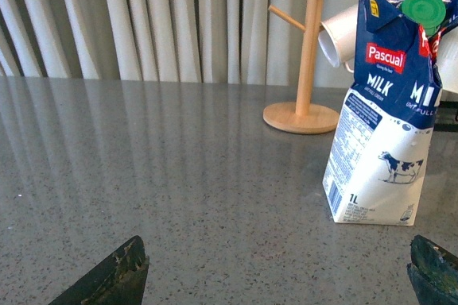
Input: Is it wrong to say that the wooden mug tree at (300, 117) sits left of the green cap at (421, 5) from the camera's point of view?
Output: no
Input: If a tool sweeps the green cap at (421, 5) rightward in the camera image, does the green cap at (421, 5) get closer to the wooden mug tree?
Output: no
